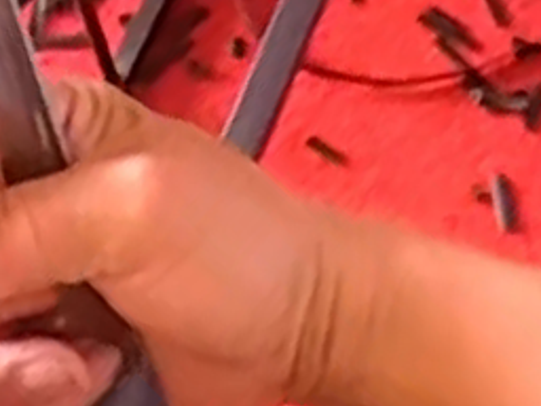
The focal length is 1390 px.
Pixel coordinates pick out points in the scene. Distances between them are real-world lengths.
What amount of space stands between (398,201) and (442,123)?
7.0 cm

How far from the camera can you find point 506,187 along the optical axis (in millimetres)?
887

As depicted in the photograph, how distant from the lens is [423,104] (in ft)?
2.98

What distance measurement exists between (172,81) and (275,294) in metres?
0.63

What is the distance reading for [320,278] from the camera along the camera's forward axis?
0.992 feet

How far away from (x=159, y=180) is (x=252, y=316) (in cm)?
3.5

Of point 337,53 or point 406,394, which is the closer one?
point 406,394

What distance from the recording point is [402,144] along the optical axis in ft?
2.91

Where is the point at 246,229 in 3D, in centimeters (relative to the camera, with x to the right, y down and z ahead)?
(-0.5, 0.6, 29.5)

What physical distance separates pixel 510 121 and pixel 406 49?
8.2 centimetres

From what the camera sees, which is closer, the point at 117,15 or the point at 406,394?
the point at 406,394

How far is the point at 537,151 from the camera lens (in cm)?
90.5

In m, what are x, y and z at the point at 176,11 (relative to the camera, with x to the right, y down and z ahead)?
(-0.063, -0.128, 0.921)

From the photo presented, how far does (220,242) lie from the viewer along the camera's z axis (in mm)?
290

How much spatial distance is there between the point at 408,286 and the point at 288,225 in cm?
2.9

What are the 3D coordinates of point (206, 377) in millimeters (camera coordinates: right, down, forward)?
(-15, 39, 316)

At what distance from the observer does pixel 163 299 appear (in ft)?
0.95

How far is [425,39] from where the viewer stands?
930mm

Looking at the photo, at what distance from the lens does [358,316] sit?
1.000 feet

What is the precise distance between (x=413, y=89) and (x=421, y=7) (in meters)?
0.07
